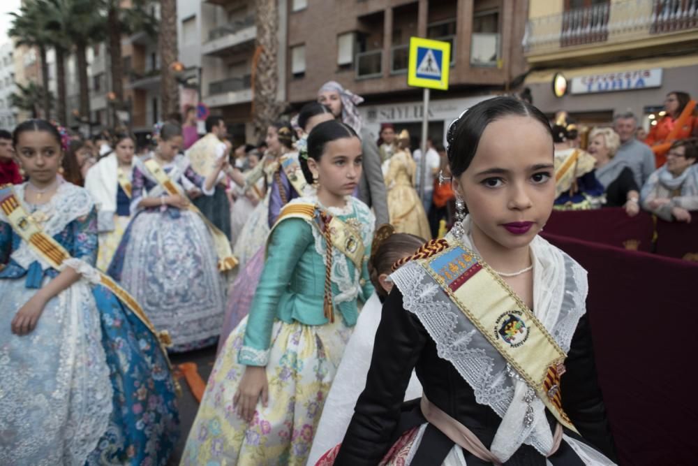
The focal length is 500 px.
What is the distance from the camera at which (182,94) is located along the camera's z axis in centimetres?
1215

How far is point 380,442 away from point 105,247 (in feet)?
16.7

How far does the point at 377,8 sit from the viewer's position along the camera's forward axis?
1978 centimetres

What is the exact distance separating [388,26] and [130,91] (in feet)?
82.4

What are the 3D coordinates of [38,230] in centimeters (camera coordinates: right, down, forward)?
(-164, -1, 266)

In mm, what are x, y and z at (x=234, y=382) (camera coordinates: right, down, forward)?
(-514, 668, 2248)

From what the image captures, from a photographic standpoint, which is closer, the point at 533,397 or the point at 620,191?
the point at 533,397

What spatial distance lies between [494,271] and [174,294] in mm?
4006

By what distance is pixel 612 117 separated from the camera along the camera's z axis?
1357cm

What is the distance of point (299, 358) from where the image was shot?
223cm

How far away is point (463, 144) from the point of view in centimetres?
124

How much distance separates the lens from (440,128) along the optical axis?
18844 mm

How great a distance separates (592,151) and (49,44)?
119ft

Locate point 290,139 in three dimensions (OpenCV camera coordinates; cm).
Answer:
(-58, -93, 497)

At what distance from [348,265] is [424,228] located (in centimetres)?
596

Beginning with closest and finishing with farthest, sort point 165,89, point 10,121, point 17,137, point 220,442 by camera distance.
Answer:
point 220,442 < point 17,137 < point 165,89 < point 10,121

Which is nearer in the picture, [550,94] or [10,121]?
[550,94]

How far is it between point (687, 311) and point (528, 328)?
5.13 feet

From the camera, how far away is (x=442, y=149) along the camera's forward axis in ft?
50.9

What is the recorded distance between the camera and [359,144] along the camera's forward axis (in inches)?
95.4

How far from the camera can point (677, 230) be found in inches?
162

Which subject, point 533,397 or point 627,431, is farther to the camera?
point 627,431

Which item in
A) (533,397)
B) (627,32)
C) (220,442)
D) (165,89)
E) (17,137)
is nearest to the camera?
(533,397)
